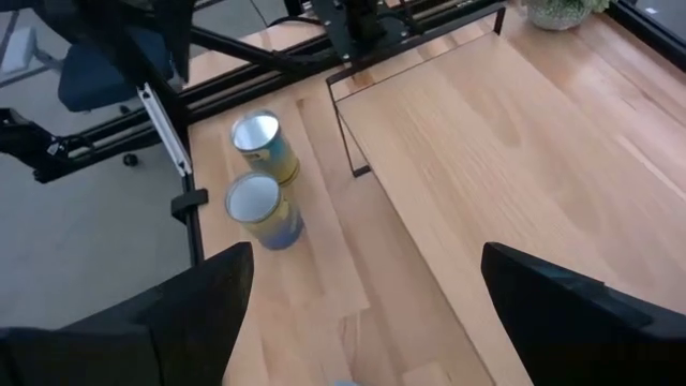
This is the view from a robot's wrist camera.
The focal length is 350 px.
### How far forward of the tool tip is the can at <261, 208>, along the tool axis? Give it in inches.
I'd say 10.6 inches.

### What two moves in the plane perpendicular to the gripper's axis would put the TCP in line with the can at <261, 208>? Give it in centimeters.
Move the gripper 10.1 centimeters left and 9.7 centimeters down.

